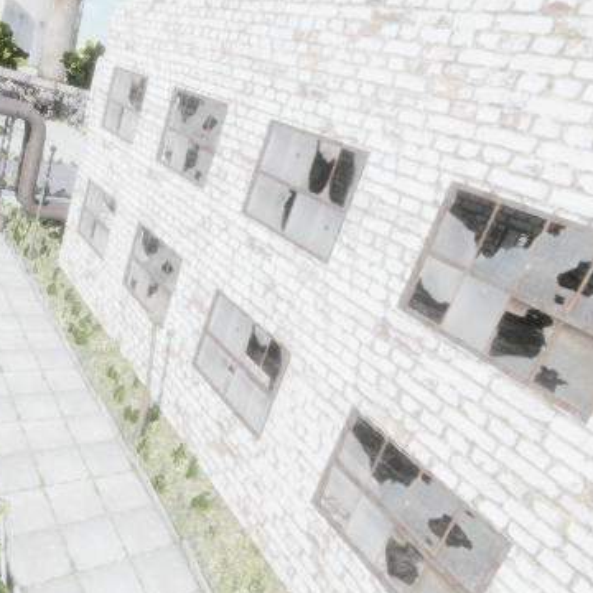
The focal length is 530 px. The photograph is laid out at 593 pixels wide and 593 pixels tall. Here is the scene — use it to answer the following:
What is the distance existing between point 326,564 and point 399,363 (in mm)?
3864

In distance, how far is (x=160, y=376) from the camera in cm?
1383

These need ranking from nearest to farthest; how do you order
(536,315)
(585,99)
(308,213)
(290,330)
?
(585,99), (290,330), (536,315), (308,213)

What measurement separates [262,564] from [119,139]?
1273 cm

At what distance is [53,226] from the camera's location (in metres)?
23.1

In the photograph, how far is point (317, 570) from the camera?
387 inches

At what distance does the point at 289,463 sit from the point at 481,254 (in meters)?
10.5

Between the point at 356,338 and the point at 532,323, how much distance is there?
8.86 meters

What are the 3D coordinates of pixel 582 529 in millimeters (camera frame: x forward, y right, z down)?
(6974, 3225, 2666)

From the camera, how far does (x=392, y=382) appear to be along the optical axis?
8788mm

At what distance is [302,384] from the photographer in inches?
400

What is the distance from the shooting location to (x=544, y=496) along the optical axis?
23.8 feet

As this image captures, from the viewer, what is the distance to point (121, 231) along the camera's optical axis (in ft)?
52.0

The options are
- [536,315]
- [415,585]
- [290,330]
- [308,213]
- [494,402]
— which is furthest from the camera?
[308,213]

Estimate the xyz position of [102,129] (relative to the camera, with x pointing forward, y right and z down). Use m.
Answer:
(17.13, -6.75, -5.84)

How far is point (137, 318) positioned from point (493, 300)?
10.2m

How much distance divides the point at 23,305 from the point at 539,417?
14578mm

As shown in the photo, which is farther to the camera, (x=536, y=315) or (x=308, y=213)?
(x=308, y=213)

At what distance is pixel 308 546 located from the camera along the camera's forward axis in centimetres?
998

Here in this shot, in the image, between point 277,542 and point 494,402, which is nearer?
point 494,402

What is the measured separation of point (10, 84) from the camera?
53193 millimetres

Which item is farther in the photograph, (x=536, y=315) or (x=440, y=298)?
(x=536, y=315)

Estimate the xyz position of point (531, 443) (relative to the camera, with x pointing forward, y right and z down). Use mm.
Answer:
(7362, 2862, 1813)
